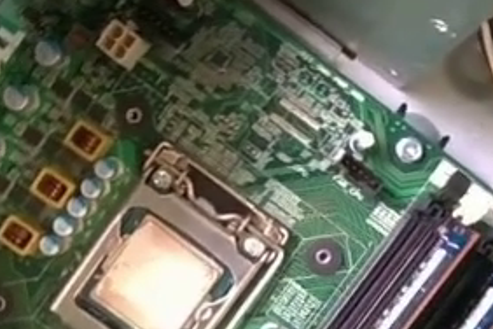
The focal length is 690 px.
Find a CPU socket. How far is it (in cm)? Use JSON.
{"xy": [179, 266], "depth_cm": 21.7}
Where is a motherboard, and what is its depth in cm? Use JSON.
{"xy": [118, 237], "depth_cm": 21.7}
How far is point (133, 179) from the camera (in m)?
0.218
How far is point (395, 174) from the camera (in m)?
0.220
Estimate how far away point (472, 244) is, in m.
0.202
